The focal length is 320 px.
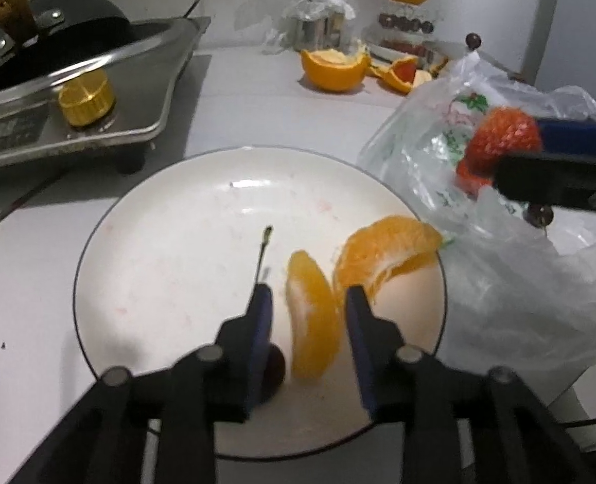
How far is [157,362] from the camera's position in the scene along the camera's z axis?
5.11 inches

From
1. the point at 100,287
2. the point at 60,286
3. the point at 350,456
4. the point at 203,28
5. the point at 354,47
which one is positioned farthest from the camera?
the point at 354,47

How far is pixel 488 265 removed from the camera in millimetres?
190

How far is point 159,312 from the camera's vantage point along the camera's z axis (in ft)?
0.488

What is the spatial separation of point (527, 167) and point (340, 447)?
0.134m

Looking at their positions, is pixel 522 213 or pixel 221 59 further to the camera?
pixel 221 59

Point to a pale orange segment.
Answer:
(314, 322)

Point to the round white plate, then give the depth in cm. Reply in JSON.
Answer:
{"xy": [164, 245], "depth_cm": 17.7}

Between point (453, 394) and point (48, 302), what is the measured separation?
0.213 metres

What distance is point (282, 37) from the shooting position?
1.614 ft

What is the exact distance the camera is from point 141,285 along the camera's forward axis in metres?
0.158

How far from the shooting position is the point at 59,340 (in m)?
0.136

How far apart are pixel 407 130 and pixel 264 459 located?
23.6cm

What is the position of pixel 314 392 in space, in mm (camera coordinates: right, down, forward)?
(7, 66, 127)

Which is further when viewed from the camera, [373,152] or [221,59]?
[221,59]

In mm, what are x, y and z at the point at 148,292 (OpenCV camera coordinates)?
(-81, 28, 156)

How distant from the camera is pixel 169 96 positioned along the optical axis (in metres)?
0.184

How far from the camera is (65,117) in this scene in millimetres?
154

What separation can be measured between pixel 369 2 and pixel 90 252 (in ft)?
2.320
